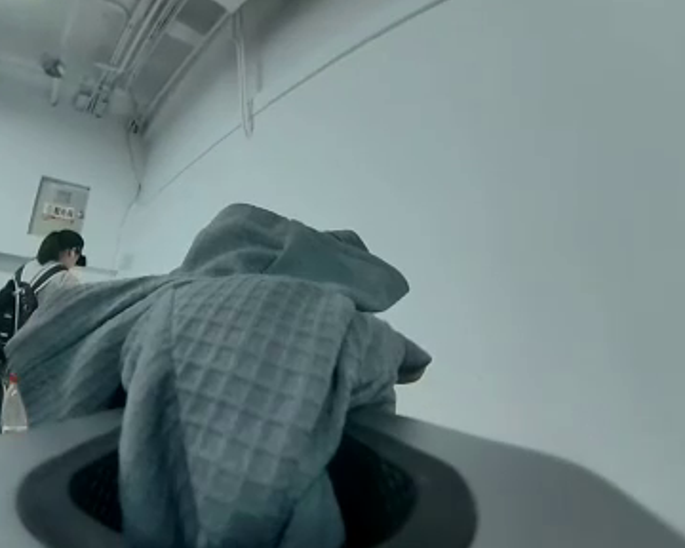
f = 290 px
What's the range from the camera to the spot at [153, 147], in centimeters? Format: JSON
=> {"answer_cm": 220.4}
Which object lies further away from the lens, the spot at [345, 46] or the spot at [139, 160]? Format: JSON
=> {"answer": "spot at [139, 160]"}
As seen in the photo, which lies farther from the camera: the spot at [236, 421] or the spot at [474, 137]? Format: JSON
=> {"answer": "spot at [474, 137]"}
